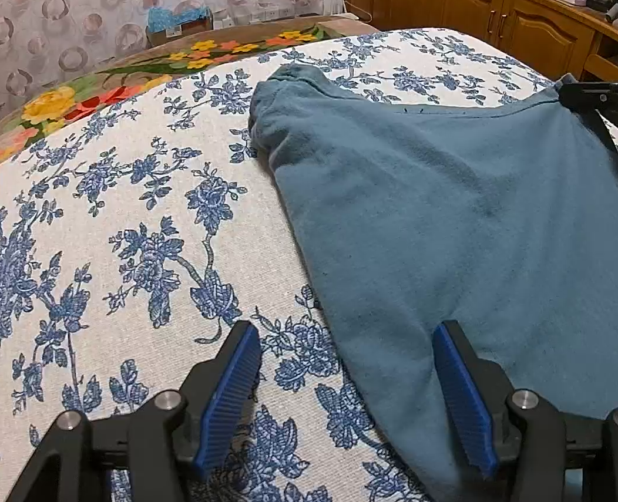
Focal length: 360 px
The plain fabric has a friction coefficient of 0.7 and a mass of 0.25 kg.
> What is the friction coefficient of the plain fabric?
The friction coefficient of the plain fabric is 0.7.
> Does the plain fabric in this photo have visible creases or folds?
Yes, the plain fabric has visible creases and folds.
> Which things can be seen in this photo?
In view are a plain blue-grey cloth, a white cloth with blue flowers, a colourful floral cloth, wooden cabinets, a patterned backdrop, and black gripper parts with blue ridged pads.
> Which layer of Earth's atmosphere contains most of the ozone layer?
Most of the ozone layer is in the stratosphere.
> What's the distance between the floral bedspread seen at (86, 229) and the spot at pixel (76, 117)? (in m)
0.932 metres
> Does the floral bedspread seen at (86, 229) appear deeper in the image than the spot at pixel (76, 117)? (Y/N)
N
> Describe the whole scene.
A plain blue-grey piece of fabric lies on a white cloth printed with blue flowers. Black gripper parts with blue ridged pads reach in from the bottom of the view, and another dark gripper part is at the right edge. Behind are a brightly coloured floral cloth, a pale patterned backdrop and wooden cabinets.
